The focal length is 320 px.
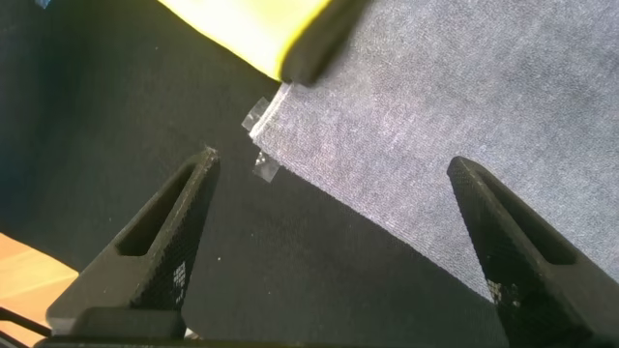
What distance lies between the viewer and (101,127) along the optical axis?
0.874ft

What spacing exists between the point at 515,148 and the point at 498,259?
16.2cm

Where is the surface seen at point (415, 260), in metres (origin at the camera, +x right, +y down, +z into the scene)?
(0.085, 0.066, 0.248)

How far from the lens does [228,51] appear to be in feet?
0.80

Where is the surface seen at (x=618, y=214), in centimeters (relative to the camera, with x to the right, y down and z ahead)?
(22.0, 2.6, 22.0)

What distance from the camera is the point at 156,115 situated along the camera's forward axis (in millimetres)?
258

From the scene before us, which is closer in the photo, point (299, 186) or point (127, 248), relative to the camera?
point (127, 248)

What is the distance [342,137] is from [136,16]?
0.620 feet

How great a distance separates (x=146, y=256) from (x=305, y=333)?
0.23 m

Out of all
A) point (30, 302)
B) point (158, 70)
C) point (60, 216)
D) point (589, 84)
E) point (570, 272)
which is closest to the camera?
point (570, 272)

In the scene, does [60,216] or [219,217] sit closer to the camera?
[219,217]

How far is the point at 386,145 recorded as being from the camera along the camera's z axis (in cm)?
23.2

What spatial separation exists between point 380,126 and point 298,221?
3.92 inches

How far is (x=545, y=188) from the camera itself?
22.3 centimetres

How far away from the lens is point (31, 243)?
0.30 metres

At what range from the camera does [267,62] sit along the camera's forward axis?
22.0 cm

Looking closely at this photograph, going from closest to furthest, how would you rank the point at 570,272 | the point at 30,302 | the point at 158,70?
the point at 570,272 < the point at 158,70 < the point at 30,302

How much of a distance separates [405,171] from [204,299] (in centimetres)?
20.9

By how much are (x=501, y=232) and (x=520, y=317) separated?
23 mm

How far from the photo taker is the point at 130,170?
0.886ft

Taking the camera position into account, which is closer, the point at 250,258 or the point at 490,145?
the point at 490,145

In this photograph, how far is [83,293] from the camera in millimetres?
67

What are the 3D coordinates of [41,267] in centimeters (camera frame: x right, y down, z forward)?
(-26.4, 8.9, 30.8)
